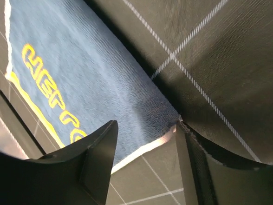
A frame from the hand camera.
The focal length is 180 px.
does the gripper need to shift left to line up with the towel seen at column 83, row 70 yes
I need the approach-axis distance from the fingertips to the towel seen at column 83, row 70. Approximately 6.7cm.
